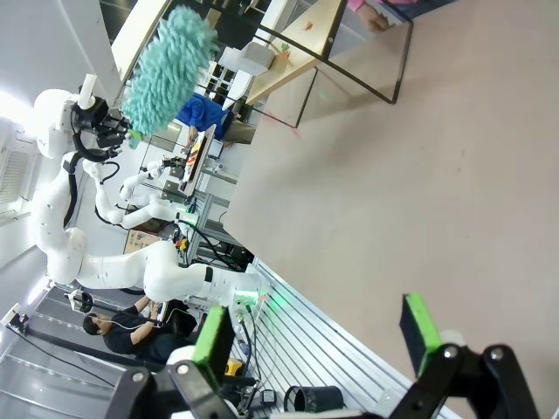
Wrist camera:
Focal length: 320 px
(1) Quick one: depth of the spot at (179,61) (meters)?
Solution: 0.401 meters.
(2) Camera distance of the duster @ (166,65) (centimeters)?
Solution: 40.6 centimeters.
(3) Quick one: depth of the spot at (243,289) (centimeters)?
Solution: 102.5 centimeters.
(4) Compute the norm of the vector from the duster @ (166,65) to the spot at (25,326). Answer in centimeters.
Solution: 58.4 centimeters.
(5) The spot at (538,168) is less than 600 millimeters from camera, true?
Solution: Yep.
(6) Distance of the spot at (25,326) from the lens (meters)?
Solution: 0.491 meters.
